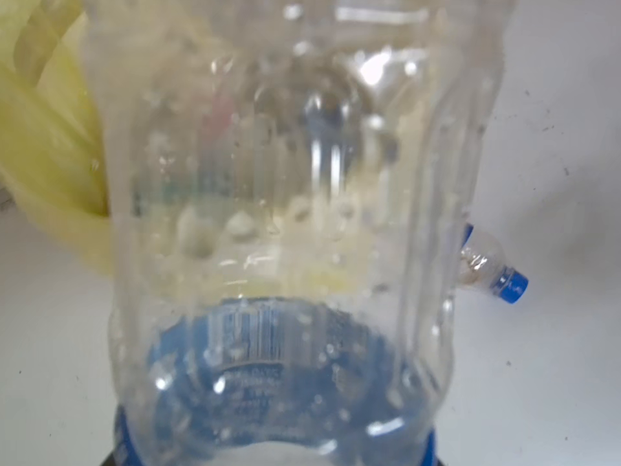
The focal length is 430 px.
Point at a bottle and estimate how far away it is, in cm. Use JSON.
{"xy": [488, 274], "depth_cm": 41.8}
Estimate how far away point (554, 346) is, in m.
0.430
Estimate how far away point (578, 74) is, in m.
0.550
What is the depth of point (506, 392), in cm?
41.7
